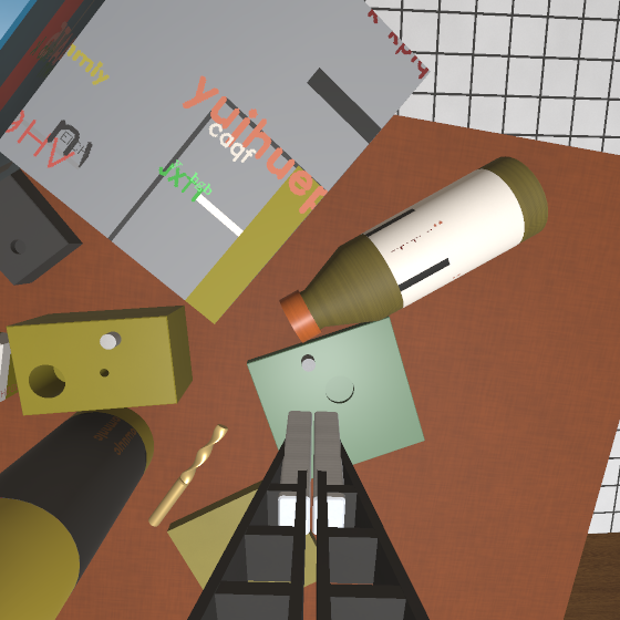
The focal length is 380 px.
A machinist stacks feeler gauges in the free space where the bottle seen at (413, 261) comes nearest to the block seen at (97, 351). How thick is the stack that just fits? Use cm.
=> 6.3
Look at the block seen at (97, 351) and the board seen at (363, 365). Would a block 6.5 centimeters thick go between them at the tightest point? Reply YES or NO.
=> NO
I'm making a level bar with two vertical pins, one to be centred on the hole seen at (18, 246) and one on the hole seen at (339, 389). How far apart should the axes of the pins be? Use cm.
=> 21.5
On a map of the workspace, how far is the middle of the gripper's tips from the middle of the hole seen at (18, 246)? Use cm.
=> 17.6
